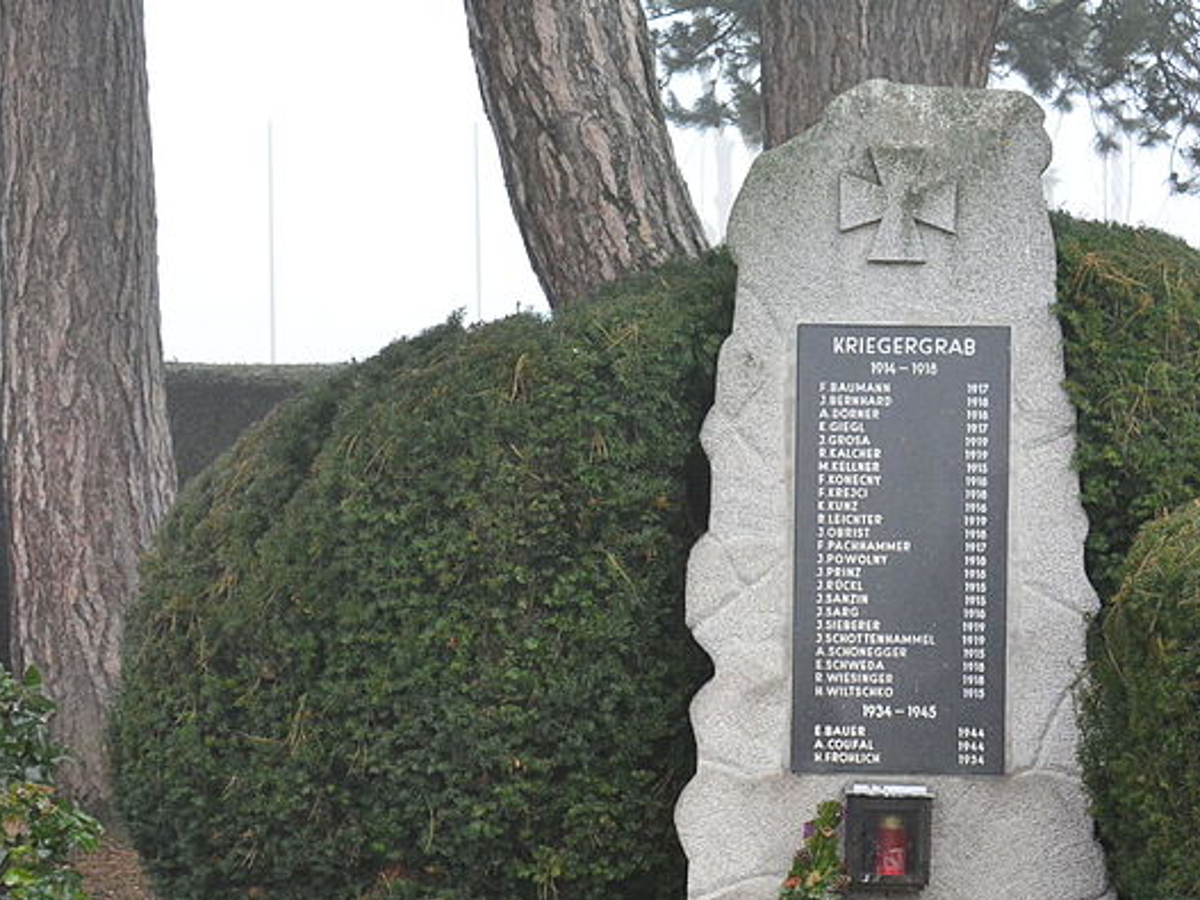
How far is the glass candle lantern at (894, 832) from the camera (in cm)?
482.4
